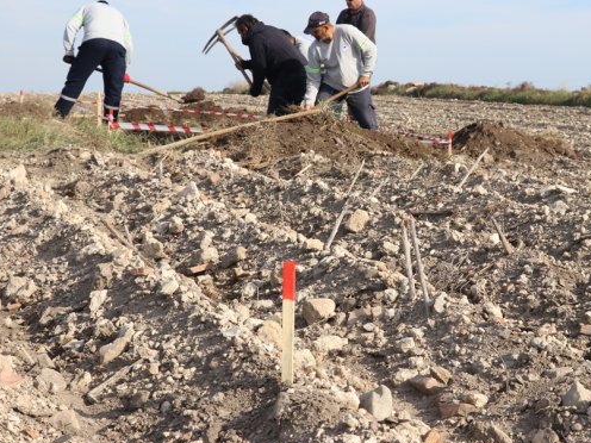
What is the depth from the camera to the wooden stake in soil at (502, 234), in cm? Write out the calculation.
Edge pixels: (491, 218), (511, 254)
Physical span across the view ≈ 24.2 cm
Apparent span = √((511 − 491)² + (254 − 218)²) = 41 px
Focal length ≈ 1070 px
Distance from the camera = focal length × physical span / apparent span = 1070 × 24.2 / 41 = 631.6 cm
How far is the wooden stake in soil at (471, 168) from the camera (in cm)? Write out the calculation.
Edge pixels: (488, 147), (456, 190)
Physical span across the view ≈ 41.1 cm
Apparent span = √((488 − 456)² + (190 − 147)²) = 54 px
Distance from the camera = focal length × physical span / apparent span = 1070 × 41.1 / 54 = 814.4 cm
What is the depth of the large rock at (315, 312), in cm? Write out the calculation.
Edge pixels: (300, 311), (335, 311)
Physical span across the view ≈ 17.6 cm
Apparent span = 335 − 300 = 35 px
Distance from the camera = focal length × physical span / apparent span = 1070 × 17.6 / 35 = 538.1 cm
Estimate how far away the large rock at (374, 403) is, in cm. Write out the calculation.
Edge pixels: (381, 384), (381, 421)
Physical span across the view ≈ 14.2 cm
Apparent span = 421 − 384 = 37 px
Distance from the camera = focal length × physical span / apparent span = 1070 × 14.2 / 37 = 410.6 cm
